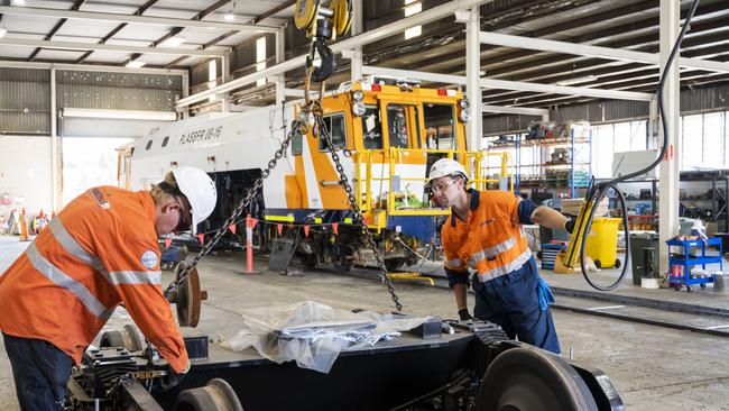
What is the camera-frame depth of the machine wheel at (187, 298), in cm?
424.6
